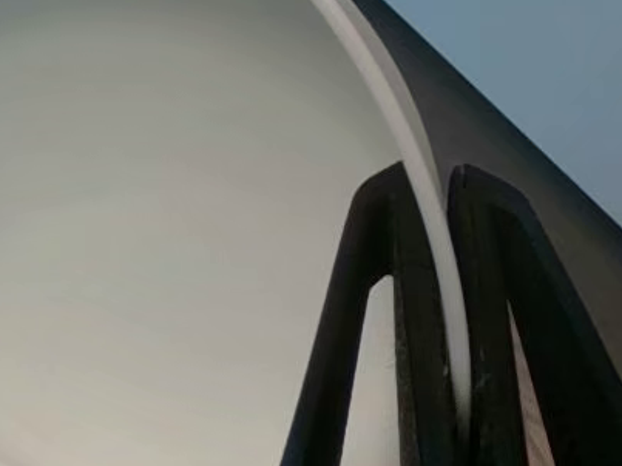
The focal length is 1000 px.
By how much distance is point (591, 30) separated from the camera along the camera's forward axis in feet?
2.435

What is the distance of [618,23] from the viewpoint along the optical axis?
712 mm

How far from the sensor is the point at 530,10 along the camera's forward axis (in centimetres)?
80.0

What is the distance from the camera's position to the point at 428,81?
3.504 feet

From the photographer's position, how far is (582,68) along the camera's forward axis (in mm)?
774

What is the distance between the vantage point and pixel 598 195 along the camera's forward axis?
2.759 ft
